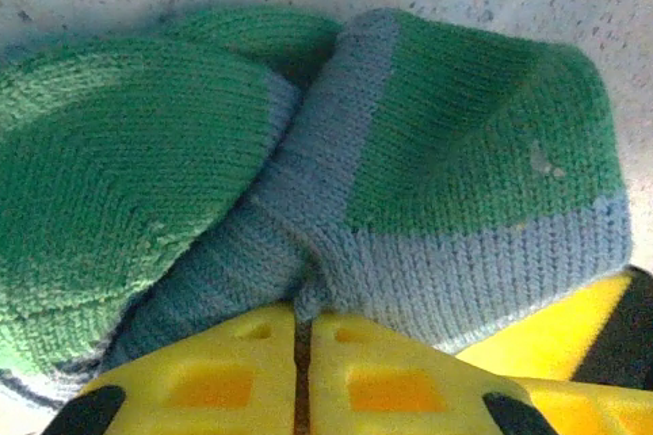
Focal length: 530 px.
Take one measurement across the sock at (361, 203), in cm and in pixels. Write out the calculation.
Real size ≈ 5.2 cm
Edge pixels: (352, 22), (367, 316)
Apparent size = √((367 - 352)² + (316 - 22)²) = 294 px
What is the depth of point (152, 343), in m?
0.08
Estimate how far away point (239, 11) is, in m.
0.09
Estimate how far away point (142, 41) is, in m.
0.08
